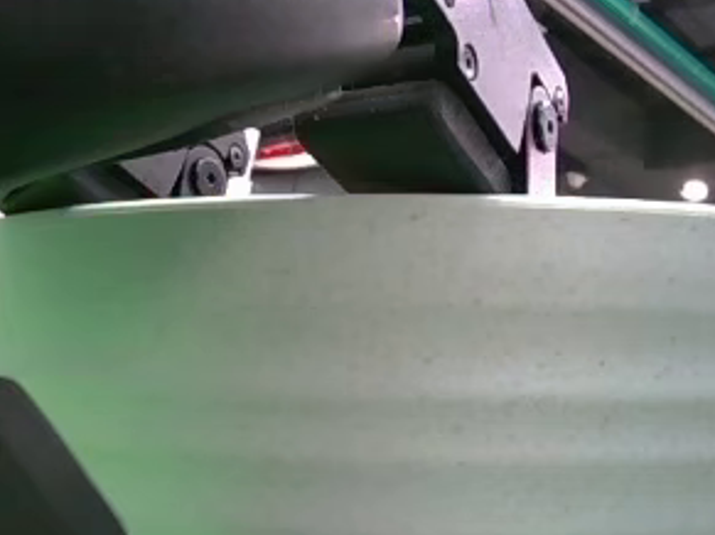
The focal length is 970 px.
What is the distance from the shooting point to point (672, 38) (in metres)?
4.324

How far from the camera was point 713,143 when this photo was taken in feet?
16.686

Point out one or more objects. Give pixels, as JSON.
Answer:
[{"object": "bowl", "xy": [458, 467]}]

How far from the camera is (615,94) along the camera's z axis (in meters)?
5.046

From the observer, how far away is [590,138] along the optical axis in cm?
501.4

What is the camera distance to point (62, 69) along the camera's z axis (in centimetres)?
5.8
